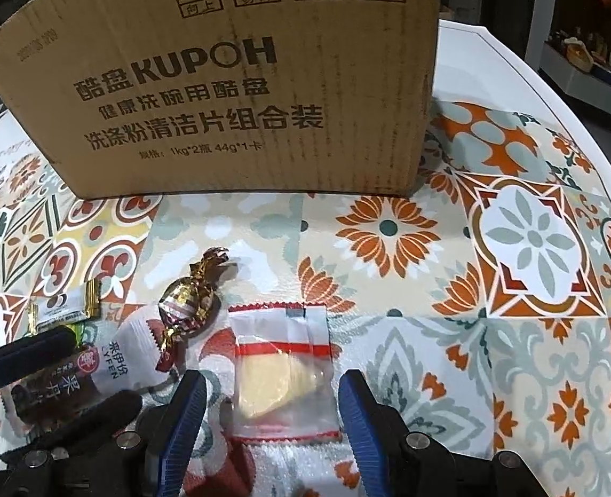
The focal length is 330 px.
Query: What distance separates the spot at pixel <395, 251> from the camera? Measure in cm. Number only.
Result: 15.9
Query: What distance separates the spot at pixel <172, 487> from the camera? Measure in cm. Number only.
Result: 6.2
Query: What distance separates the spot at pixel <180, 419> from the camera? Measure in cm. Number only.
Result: 8.0
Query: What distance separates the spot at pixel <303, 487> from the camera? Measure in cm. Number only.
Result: 10.2
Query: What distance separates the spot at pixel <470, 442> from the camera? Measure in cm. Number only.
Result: 10.5
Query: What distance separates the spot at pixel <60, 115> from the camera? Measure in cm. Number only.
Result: 13.5
